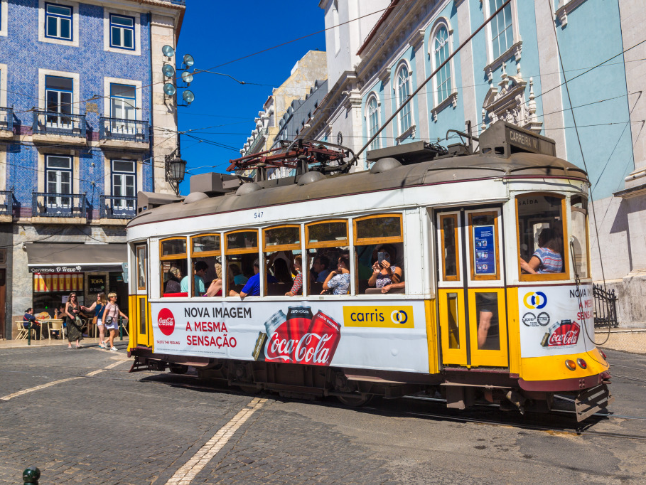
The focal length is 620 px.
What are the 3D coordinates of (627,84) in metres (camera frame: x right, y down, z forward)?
(7.64, -3.96, 15.57)

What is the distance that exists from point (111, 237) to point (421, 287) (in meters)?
20.9

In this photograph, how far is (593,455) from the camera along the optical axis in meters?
5.72

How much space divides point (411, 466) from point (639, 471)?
6.26ft

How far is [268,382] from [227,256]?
1999 millimetres

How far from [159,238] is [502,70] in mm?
13761

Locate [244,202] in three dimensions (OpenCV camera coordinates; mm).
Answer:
(-1195, -608, 9396)

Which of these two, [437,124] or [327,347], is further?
[437,124]

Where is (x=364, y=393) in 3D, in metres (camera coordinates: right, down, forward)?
(0.54, 1.97, 8.11)

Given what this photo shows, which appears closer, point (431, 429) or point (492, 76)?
point (431, 429)

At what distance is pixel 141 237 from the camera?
36.5 ft

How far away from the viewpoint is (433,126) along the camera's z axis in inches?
962

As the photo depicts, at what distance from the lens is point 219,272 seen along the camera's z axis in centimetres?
967

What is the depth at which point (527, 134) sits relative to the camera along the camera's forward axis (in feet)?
25.9

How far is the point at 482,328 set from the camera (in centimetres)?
699

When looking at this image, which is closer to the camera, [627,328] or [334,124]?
[627,328]

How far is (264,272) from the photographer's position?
8975mm

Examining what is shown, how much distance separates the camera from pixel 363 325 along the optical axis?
7.83 metres

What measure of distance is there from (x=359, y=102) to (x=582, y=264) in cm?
2588

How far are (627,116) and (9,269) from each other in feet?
71.6

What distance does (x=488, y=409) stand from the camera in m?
7.86

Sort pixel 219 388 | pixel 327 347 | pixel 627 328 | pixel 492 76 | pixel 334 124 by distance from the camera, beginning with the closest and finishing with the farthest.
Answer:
1. pixel 327 347
2. pixel 219 388
3. pixel 627 328
4. pixel 492 76
5. pixel 334 124

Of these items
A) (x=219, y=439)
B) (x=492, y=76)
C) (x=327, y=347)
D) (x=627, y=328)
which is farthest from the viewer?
(x=492, y=76)
